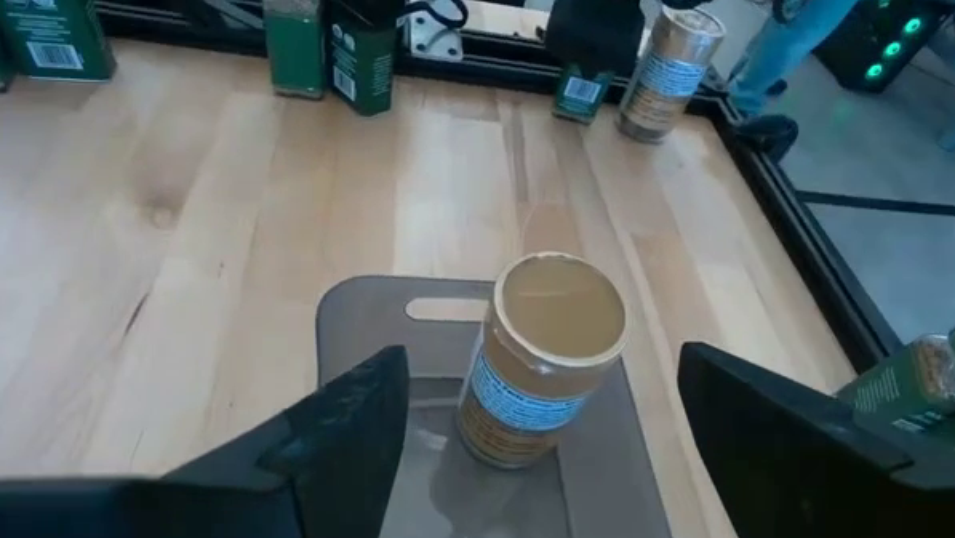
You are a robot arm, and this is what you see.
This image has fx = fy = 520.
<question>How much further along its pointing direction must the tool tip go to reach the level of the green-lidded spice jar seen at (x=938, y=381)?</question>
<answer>Looks like 149 millimeters.</answer>
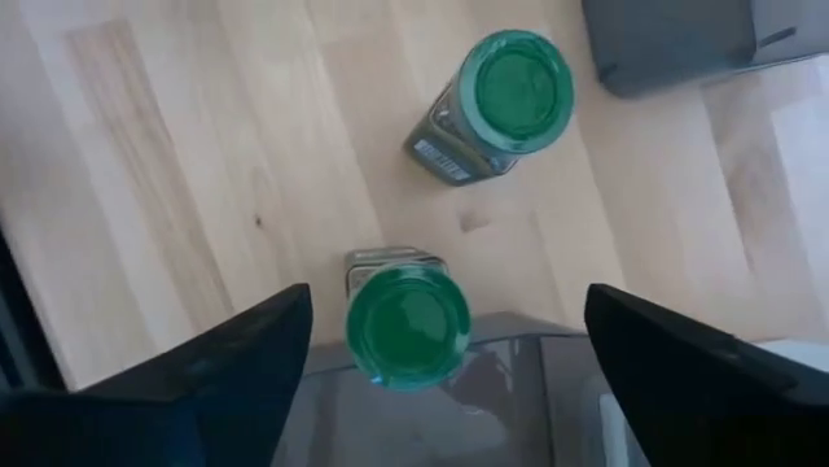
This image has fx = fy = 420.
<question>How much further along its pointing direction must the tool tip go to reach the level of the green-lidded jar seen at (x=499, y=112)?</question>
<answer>Looks like 58 millimeters.</answer>
